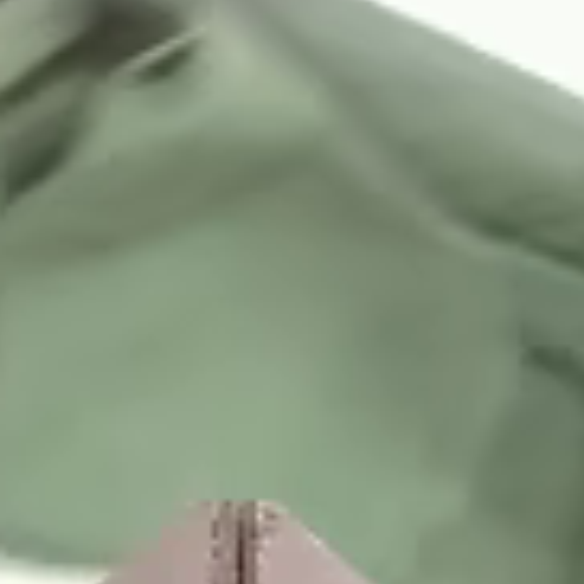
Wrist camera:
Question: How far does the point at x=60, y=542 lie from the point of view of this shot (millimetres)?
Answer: roughly 391 millimetres

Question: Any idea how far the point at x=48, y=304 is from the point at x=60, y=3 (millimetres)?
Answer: roughly 74 millimetres

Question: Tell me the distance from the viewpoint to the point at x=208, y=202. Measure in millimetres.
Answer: roughly 410 millimetres

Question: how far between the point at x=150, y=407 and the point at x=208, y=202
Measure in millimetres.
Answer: roughly 57 millimetres

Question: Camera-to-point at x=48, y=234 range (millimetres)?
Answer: roughly 381 millimetres

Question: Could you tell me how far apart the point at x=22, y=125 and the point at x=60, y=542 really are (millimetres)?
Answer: roughly 106 millimetres

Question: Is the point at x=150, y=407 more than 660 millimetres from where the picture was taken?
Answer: nope

